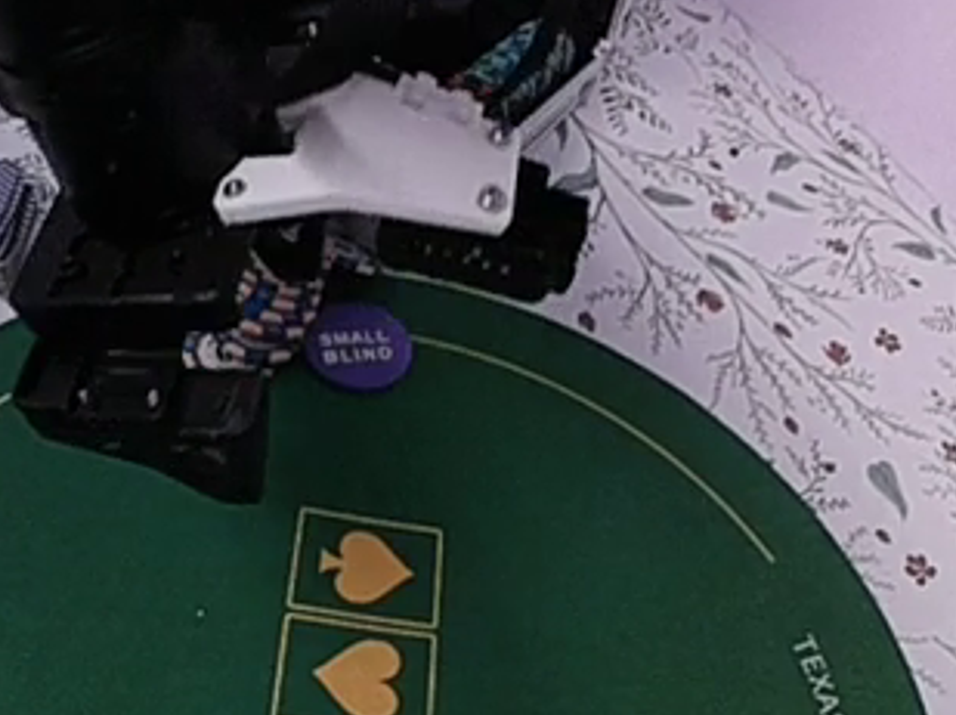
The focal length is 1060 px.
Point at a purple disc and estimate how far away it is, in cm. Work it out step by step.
Location: (360, 351)
Edge pixels: (304, 348), (413, 348)
Apparent size = 413 − 304 = 109 px
True size ≈ 4.7 cm
Depth = focal length × true size ÷ apparent size = 1060 × 4.7 ÷ 109 = 45.7 cm
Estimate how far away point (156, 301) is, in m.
0.257
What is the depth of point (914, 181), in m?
0.634
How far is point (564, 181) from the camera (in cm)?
56.3
